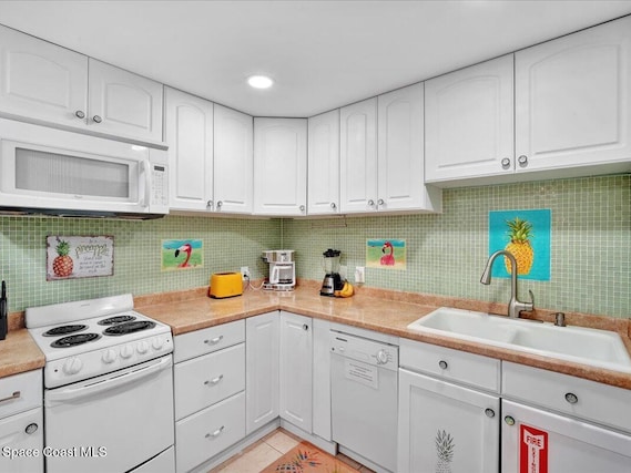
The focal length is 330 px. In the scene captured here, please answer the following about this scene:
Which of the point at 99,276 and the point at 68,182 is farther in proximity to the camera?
the point at 99,276

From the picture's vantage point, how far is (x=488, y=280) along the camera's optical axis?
1.71m

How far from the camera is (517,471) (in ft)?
4.31

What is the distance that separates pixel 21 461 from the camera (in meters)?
1.19

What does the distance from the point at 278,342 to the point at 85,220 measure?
1372mm

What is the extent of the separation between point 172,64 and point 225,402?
1885 millimetres

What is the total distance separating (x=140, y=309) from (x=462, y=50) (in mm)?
2304

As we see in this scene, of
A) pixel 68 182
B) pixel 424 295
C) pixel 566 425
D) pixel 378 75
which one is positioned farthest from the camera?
pixel 424 295

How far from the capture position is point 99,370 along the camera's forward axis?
1373mm

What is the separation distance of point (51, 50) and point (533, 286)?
2662 millimetres

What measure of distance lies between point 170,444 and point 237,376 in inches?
18.3

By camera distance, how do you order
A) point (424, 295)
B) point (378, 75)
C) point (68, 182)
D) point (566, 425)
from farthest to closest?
point (424, 295), point (378, 75), point (68, 182), point (566, 425)

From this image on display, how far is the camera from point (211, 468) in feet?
6.06

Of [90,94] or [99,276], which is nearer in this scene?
[90,94]

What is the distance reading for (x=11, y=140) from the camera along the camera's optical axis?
135 centimetres

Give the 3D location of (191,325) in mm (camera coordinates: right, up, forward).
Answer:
(-655, -469, 1710)

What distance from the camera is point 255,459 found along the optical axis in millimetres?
1928

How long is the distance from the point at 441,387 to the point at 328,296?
108cm

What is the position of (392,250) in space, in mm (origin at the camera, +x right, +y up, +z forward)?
(549, -104, 2345)

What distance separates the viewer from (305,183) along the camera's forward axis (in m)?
2.45

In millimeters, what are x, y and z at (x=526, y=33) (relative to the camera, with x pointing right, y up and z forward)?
(923, 889, 1438)

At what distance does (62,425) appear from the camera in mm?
1294

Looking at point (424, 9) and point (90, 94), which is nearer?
point (424, 9)
